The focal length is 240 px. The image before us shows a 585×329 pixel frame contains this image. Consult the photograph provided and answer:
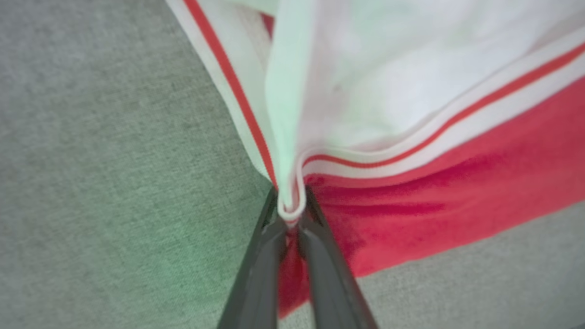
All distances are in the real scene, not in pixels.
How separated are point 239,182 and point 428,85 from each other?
0.279 feet

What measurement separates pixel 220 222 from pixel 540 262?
0.625ft

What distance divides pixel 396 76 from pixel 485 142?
0.055 meters

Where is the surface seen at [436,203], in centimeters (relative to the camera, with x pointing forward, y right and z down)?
(10.7, 6.5, 1.8)

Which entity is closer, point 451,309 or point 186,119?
point 186,119

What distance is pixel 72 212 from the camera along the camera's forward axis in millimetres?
92

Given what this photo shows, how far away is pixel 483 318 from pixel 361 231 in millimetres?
127

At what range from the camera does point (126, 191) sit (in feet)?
0.305

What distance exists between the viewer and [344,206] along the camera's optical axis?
10.4cm

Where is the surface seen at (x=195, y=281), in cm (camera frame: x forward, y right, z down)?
(11.2, -4.6, 5.5)

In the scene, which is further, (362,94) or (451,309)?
(451,309)

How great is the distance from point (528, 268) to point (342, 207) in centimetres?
13.6

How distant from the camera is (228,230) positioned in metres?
0.104

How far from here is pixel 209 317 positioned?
0.118 m

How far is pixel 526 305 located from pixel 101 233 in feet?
0.840

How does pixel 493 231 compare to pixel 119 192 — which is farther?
pixel 493 231

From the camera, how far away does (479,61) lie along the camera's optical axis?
90mm

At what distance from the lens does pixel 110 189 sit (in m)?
0.092

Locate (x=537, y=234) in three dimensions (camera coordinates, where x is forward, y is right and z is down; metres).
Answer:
(0.130, 0.140, 0.040)

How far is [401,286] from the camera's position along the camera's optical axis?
12.8 cm

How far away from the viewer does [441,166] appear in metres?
0.103
